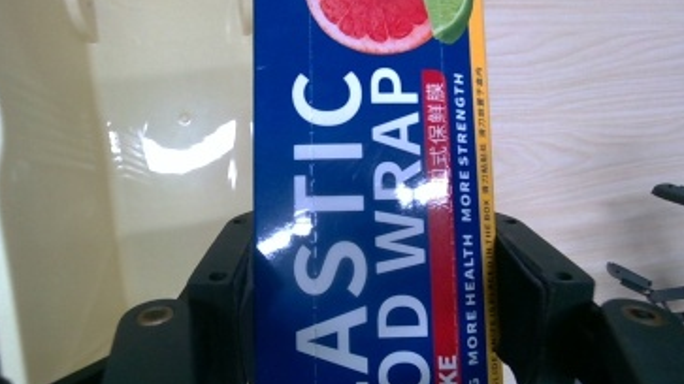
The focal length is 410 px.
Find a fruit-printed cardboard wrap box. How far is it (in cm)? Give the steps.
Pixel: (377, 368)
Opposite edges: (257, 214), (492, 214)
Span in the image = 492 - 257 = 235 px
Real span ~ 5.0 cm
Depth = focal length * real span / span in the image = 410 * 5.0 / 235 = 8.7 cm
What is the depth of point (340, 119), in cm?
8.6
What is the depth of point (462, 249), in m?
0.09
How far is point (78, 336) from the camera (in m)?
0.26
